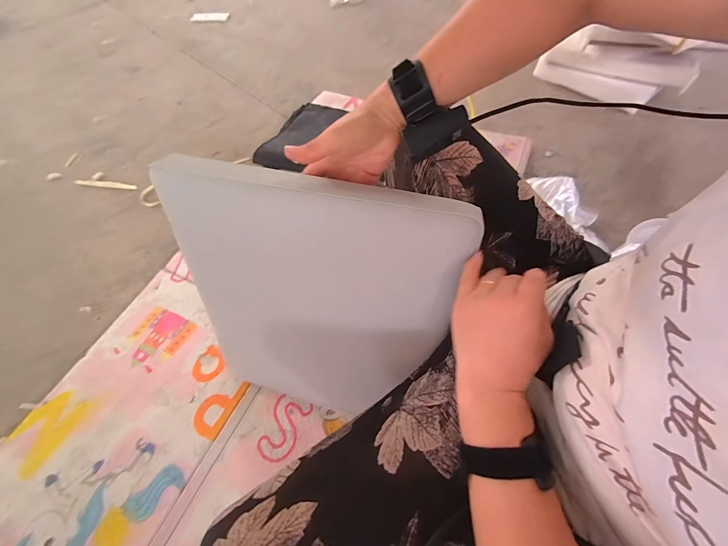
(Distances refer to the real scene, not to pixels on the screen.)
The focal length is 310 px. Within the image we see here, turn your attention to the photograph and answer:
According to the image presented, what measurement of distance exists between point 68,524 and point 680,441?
85.8 cm

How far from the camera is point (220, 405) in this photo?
0.628 metres

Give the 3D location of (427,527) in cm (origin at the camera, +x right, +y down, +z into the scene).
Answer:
(5.6, 22.5, 27.3)

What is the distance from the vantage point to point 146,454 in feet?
1.918

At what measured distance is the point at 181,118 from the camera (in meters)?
1.181

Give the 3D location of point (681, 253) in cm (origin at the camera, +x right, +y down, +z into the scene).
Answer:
(20.4, -1.3, 19.8)

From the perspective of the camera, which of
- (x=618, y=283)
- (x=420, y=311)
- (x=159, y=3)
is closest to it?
(x=618, y=283)

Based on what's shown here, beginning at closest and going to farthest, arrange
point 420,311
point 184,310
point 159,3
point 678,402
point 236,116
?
point 678,402, point 420,311, point 184,310, point 236,116, point 159,3

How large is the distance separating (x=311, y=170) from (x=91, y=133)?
1.247 meters

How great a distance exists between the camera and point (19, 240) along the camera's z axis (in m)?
0.903

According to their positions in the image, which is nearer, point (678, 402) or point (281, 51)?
point (678, 402)

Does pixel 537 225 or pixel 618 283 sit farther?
pixel 537 225

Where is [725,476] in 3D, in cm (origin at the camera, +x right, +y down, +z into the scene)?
(17.8, 10.0, 15.2)

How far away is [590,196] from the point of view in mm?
918

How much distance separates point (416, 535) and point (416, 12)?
2149 mm

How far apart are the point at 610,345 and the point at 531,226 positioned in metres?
0.201

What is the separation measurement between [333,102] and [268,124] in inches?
10.14

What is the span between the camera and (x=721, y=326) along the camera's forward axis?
0.167 metres

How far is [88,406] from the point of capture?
0.635m

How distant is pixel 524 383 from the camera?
0.867 feet

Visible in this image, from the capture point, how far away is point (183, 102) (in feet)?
4.029

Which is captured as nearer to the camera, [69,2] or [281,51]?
[281,51]

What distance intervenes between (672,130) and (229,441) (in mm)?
1576
